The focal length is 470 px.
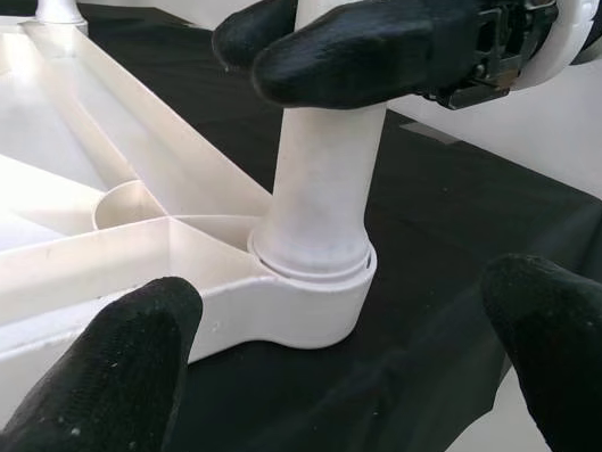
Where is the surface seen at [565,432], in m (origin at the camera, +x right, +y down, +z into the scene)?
(0.042, 0.033, 0.072)

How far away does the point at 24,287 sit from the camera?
0.165 meters

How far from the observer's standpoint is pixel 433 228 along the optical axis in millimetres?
311

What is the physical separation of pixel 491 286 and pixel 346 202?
0.087 meters

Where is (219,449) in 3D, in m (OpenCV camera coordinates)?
(-0.028, 0.076, 0.159)

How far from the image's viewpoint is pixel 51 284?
6.72 inches

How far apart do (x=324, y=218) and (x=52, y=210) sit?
125mm

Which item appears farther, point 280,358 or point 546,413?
point 280,358

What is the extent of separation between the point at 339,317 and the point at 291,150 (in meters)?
0.074

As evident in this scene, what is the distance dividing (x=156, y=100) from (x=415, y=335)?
0.221 meters

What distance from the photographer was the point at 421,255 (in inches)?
10.93

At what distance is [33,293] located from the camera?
0.168 meters

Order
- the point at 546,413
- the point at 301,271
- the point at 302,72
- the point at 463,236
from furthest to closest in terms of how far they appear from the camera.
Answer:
the point at 463,236 → the point at 301,271 → the point at 302,72 → the point at 546,413

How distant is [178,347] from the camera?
0.085 m

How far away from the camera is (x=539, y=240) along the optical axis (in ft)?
1.087

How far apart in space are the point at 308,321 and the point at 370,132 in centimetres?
8.1

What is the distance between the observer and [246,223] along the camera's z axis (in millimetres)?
210

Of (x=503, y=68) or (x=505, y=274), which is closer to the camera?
(x=505, y=274)

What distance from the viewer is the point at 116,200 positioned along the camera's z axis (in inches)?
8.30

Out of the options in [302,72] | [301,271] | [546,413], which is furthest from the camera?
[301,271]

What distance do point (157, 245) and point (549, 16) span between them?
161 millimetres

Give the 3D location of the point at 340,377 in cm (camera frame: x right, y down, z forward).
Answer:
(1.7, 6.2, 19.1)

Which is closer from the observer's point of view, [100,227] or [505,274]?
[505,274]
